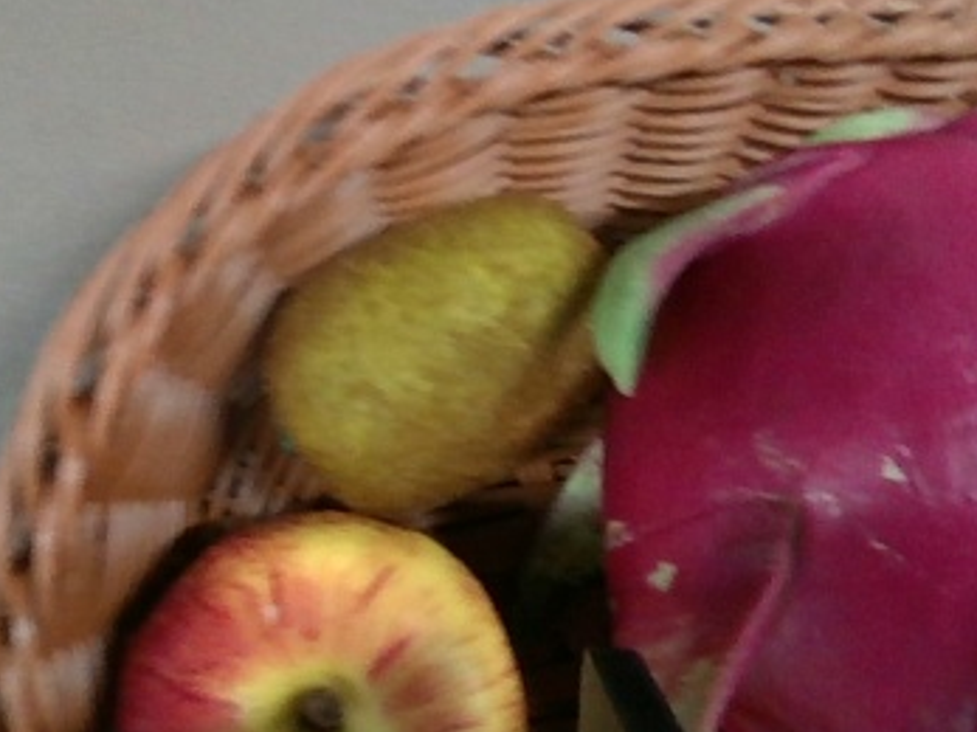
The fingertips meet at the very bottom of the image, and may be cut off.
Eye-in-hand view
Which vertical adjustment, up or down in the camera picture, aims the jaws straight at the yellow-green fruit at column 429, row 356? Up
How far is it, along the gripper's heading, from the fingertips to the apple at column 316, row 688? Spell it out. One centimetre
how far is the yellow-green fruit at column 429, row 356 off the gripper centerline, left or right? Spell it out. Right: three centimetres
